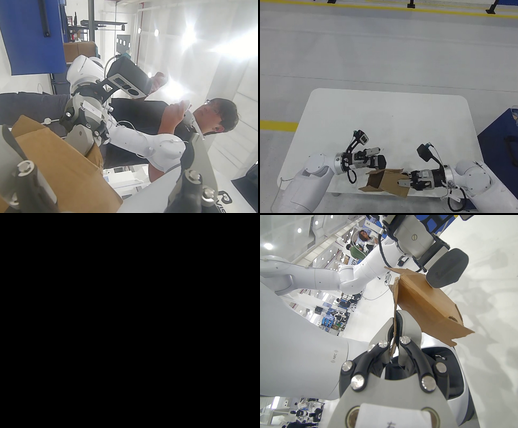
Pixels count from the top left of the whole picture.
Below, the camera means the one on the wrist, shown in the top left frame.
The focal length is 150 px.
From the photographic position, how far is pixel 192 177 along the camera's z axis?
78mm

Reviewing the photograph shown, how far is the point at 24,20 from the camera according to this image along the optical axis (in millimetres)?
501

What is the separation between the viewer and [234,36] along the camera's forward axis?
486.1 cm

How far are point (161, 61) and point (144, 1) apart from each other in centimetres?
299.5

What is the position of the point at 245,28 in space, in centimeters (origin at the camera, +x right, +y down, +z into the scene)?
(322.9, -215.7, 461.9)

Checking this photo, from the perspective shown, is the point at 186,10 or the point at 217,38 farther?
the point at 186,10

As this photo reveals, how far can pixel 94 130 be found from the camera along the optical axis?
25.0 centimetres

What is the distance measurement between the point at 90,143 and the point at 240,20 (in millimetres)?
6080

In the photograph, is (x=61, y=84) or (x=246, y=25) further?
(x=246, y=25)

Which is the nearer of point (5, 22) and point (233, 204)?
point (233, 204)

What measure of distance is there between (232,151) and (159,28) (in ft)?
18.462

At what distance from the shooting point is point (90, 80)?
1.041 feet

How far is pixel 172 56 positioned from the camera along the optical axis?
6612 millimetres

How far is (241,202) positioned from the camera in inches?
13.82

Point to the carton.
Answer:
(58, 176)

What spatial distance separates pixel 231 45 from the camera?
16.108 feet

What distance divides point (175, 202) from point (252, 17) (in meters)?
6.039

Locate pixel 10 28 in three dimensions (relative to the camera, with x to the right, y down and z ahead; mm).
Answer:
(-385, -258, 479)
